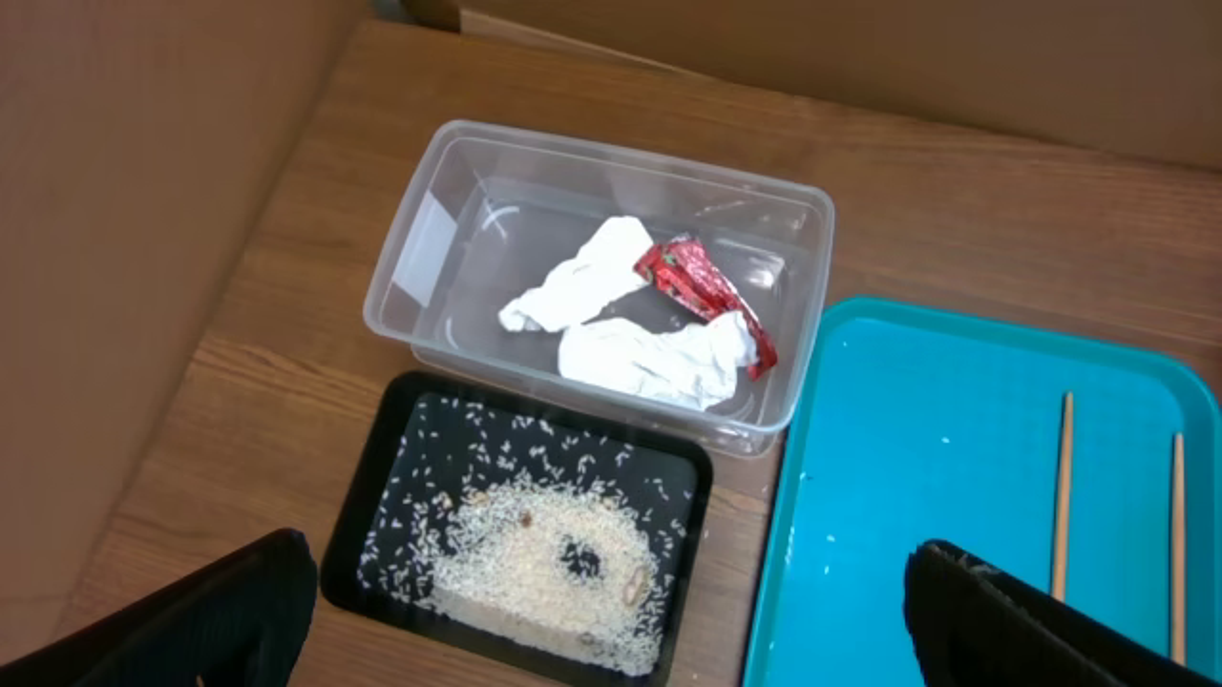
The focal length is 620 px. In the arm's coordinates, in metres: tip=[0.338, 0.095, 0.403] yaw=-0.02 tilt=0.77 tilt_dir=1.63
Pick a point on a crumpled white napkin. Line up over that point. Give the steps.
Crumpled white napkin: pixel (640, 359)
Where the gripper would land: (649, 548)
Gap right in the picture ≈ -0.006 m
Gap up in the picture ≈ 0.146 m
Picture right, in the arm's axes = (cos(yaw), sin(yaw)) = (cos(-0.02), sin(-0.02)) = (1.000, -0.020)
Picture up, in the arm's axes = (-sin(yaw), cos(yaw)) = (0.020, 1.000)
Move = gap right * picture right + gap up * picture up = -0.006 * (1.000, -0.020) + 0.146 * (0.020, 1.000) = (-0.003, 0.146) m
Goal = tip + move = (0.338, 0.095) + (-0.003, 0.146) = (0.335, 0.241) m
Distance to move = sqrt((-0.003)^2 + 0.146^2) = 0.146 m
Lined up before the move (within 0.02 m)? 0.146 >= 0.02, so no
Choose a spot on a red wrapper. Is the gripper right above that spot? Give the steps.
Red wrapper: pixel (697, 287)
Where the gripper would land: (649, 548)
Gap right in the picture ≈ 0.042 m
Gap up in the picture ≈ 0.205 m
Picture right, in the arm's axes = (cos(yaw), sin(yaw)) = (cos(-0.02), sin(-0.02)) = (1.000, -0.020)
Picture up, in the arm's axes = (-sin(yaw), cos(yaw)) = (0.020, 1.000)
Move = gap right * picture right + gap up * picture up = 0.042 * (1.000, -0.020) + 0.205 * (0.020, 1.000) = (0.046, 0.204) m
Goal = tip + move = (0.338, 0.095) + (0.046, 0.204) = (0.384, 0.299) m
Distance to move = sqrt(0.046^2 + 0.204^2) = 0.209 m
Lined up (within 0.02 m)? 0.209 >= 0.02, so no
